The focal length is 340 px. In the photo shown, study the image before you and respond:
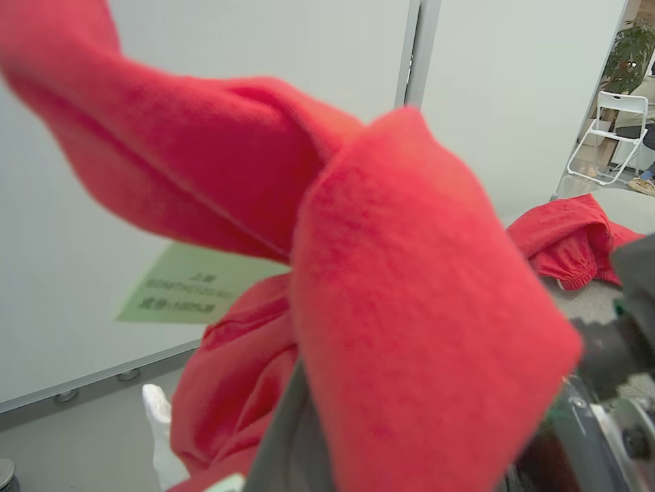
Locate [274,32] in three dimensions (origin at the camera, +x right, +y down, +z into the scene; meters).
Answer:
(-0.081, -0.332, 0.513)

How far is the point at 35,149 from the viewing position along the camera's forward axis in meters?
0.43

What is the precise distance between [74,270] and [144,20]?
362mm

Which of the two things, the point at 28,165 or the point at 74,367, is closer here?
the point at 28,165

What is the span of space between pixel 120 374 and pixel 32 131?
0.49 m

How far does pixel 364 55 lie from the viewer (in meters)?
0.61

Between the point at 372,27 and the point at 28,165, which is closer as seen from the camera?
the point at 28,165

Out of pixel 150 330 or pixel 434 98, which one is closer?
pixel 150 330

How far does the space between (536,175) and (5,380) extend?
5.044 feet

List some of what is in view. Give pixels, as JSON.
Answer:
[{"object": "cloth", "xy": [402, 327]}]

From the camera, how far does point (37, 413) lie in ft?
2.01

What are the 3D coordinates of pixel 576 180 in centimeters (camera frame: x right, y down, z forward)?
(235.2, -61.6, 288.3)

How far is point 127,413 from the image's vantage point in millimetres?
629

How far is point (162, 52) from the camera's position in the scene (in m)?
0.45

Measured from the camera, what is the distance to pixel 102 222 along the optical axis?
0.51 m

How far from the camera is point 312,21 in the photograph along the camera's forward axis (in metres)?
0.53

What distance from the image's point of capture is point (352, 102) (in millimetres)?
646

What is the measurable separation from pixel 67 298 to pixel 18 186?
0.18 meters
